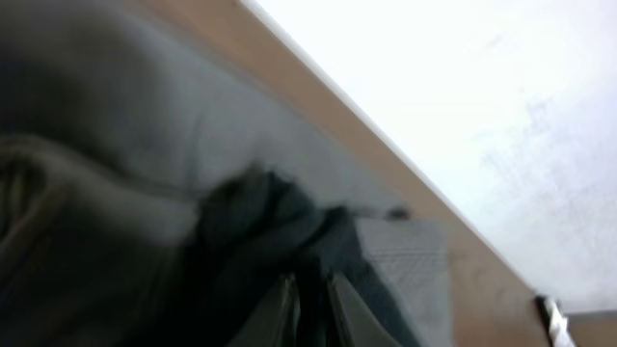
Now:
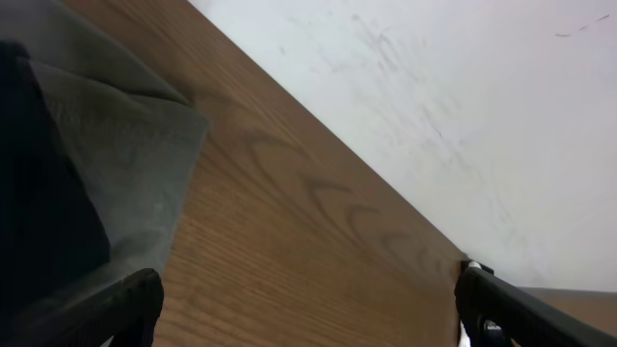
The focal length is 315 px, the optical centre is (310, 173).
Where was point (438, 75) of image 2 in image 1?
[586, 137]
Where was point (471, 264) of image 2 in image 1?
[548, 303]
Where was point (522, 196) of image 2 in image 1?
out of view
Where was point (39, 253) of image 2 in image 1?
out of view
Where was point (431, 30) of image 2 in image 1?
[599, 97]
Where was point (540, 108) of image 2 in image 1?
out of view
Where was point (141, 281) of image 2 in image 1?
on the gripper
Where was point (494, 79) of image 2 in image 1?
out of view
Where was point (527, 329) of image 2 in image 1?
on the gripper
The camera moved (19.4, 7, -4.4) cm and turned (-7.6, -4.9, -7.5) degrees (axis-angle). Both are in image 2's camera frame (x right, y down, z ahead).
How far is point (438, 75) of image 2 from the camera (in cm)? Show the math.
Match in image 1: (586, 137)
Lens distortion: small
Corrected for the turn = (586, 137) rotated by (7.6, 4.9, 7.5) degrees = (649, 131)
Parallax in x = 649 - 438 = 211 px
Pixels from centre = 649 - 310 = 339 px
Depth = (focal length × move right - pixels from centre × move ahead) / parallax = (315 × 19.4 - 339 × (-4.4)) / 211 = (6111 - (-1491.6)) / 211 = 7602.6 / 211 = 36.0 cm
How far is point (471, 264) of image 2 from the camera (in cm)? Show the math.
Match in image 1: (548, 303)
Lens distortion: small
Corrected for the turn = (548, 303) rotated by (7.6, 4.9, 7.5) degrees = (562, 295)
Parallax in x = 562 - 471 = 91 px
Pixels from centre = 562 - 310 = 252 px
Depth = (focal length × move right - pixels from centre × move ahead) / parallax = (315 × 19.4 - 252 × (-4.4)) / 91 = (6111 - (-1108.8)) / 91 = 7219.8 / 91 = 79.3 cm
